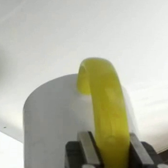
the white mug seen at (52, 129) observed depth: 20 cm
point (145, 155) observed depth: 15 cm
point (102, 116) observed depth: 16 cm
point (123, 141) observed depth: 16 cm
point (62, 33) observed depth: 34 cm
